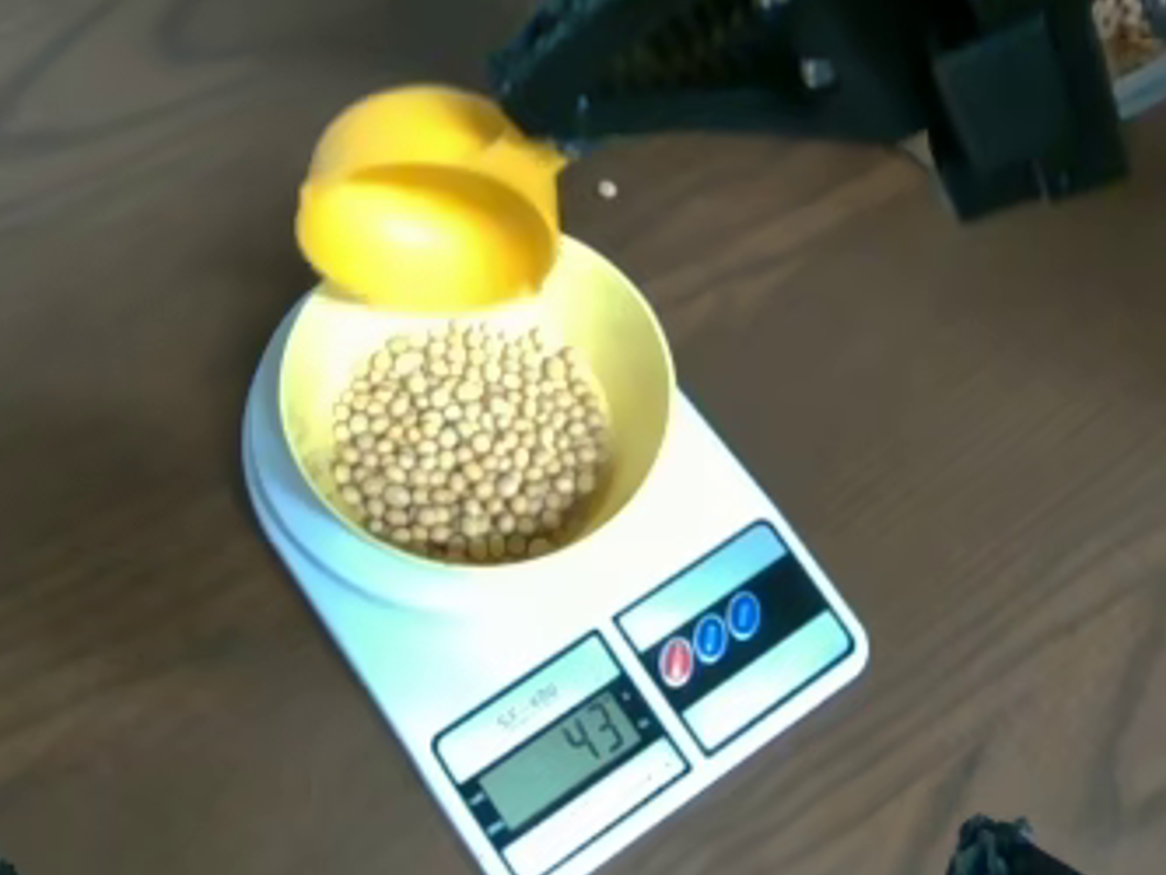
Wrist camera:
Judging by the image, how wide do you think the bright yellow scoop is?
6.1 cm

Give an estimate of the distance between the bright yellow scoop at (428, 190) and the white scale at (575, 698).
17.6 cm

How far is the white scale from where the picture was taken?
37.4 cm

